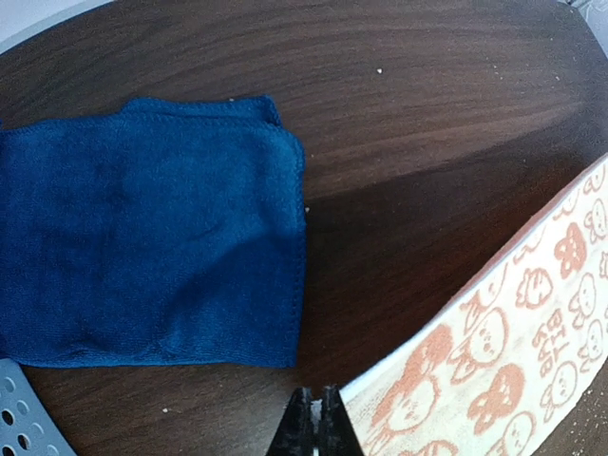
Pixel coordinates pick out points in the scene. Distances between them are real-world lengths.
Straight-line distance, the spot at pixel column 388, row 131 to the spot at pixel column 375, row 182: 0.040 m.
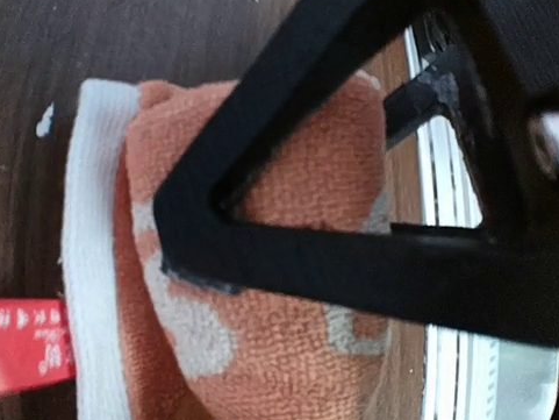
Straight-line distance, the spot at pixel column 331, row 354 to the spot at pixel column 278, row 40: 0.052 m.
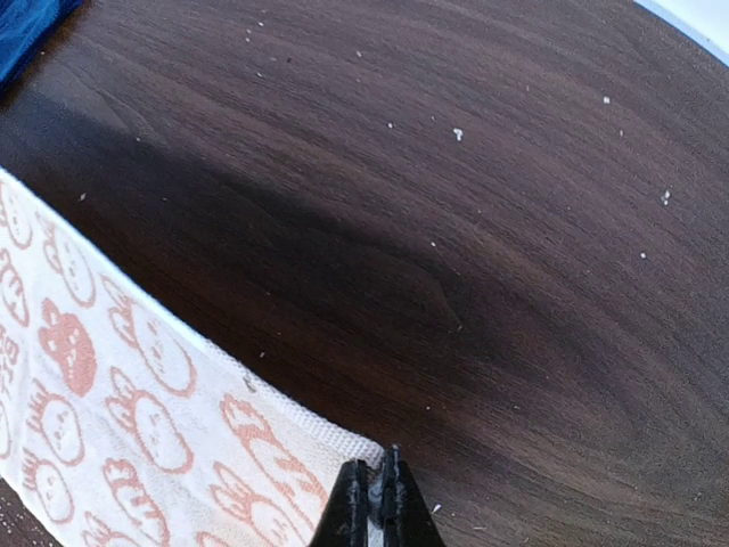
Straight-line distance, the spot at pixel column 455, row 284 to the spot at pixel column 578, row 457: 0.101 m.
